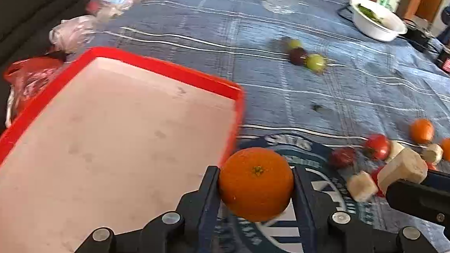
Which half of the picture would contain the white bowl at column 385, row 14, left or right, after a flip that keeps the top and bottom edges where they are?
left
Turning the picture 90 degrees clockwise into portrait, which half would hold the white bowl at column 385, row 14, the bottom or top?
bottom
